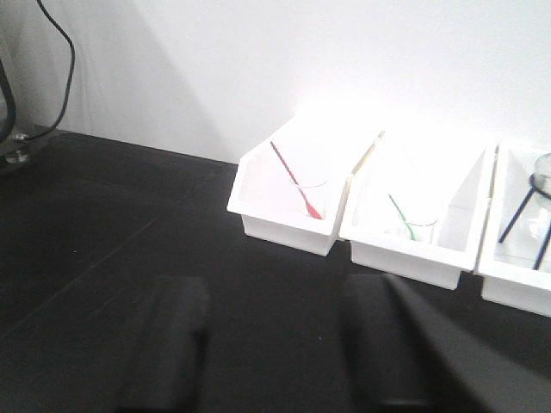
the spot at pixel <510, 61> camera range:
0.55 metres
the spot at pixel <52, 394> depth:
0.40 metres
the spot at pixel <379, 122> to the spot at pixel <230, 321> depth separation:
0.20 metres
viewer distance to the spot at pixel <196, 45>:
0.75 metres
